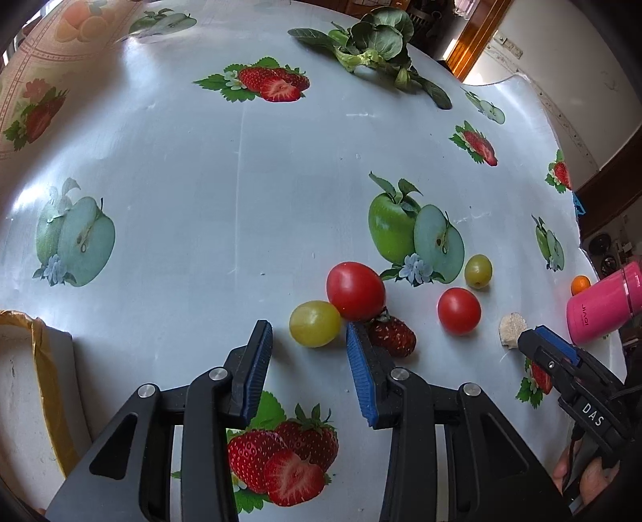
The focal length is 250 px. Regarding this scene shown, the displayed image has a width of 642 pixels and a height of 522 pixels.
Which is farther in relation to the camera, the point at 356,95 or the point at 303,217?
the point at 356,95

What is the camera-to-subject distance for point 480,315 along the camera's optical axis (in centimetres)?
13.2

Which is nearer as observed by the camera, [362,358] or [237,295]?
[362,358]

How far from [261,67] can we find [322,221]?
15.4cm

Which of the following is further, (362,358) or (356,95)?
(356,95)

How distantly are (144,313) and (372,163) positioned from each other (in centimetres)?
17.8

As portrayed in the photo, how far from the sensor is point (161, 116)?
0.132 metres

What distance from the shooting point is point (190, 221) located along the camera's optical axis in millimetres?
129

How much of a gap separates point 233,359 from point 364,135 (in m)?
0.177

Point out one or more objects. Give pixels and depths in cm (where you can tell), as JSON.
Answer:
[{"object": "fruit-print tablecloth", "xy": [241, 180], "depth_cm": 13.9}, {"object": "yellow-green grape", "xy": [315, 323], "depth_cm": 11.3}, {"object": "dark red date", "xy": [391, 336], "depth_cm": 12.4}, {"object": "large red tomato", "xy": [355, 290], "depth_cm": 11.8}, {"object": "smaller tomato", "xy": [459, 310], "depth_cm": 13.1}, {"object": "yellow-rimmed white box", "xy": [38, 361]}]

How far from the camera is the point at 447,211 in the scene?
0.177m

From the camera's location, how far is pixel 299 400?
0.378ft

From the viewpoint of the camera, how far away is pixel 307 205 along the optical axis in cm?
14.6

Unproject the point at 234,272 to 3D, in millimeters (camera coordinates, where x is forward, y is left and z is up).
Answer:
(129, 40, -5)

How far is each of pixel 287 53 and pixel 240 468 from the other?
324mm

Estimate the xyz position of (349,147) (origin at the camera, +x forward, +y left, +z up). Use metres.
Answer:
(0.164, -0.030, 0.084)

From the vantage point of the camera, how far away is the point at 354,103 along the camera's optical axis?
0.181m

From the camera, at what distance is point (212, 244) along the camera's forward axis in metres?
0.129
